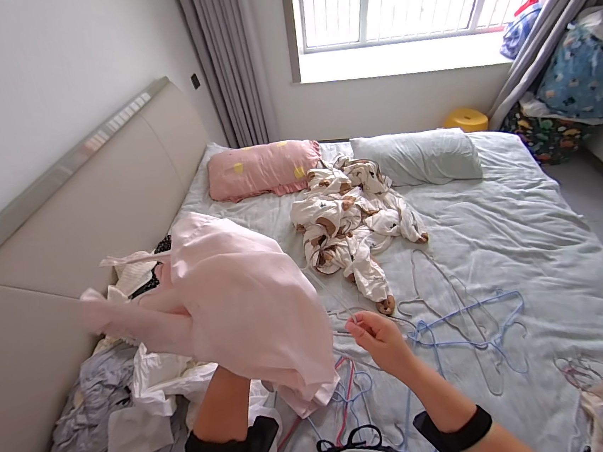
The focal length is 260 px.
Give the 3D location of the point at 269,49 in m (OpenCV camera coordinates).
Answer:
(-0.255, -1.419, 2.129)

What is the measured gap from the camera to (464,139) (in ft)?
5.06

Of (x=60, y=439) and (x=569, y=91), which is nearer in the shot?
(x=60, y=439)

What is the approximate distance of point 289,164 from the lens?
155.4cm

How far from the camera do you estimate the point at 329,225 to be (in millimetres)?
1174

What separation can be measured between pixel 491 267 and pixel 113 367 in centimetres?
145.8

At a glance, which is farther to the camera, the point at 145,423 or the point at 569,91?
the point at 569,91

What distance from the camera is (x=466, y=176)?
148.0 centimetres

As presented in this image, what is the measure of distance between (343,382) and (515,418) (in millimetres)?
489

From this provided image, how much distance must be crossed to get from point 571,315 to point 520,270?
0.658 feet

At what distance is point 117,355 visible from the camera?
0.92 meters

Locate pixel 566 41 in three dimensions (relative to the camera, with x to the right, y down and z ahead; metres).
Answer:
(1.840, -1.281, 1.838)

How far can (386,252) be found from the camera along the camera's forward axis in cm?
118.2

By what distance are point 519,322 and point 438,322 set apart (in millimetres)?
273

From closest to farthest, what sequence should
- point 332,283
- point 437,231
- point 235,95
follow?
point 332,283, point 437,231, point 235,95

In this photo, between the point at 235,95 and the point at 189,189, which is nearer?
the point at 189,189

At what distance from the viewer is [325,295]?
106.2cm

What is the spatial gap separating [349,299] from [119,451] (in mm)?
834

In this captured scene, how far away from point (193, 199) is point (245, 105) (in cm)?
127.7

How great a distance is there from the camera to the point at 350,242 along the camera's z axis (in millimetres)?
1174

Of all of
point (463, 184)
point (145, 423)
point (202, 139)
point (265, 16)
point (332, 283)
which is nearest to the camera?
point (145, 423)

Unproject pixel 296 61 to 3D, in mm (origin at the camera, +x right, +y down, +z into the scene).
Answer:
(-44, -1405, 2253)

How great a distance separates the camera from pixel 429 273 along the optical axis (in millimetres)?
1091
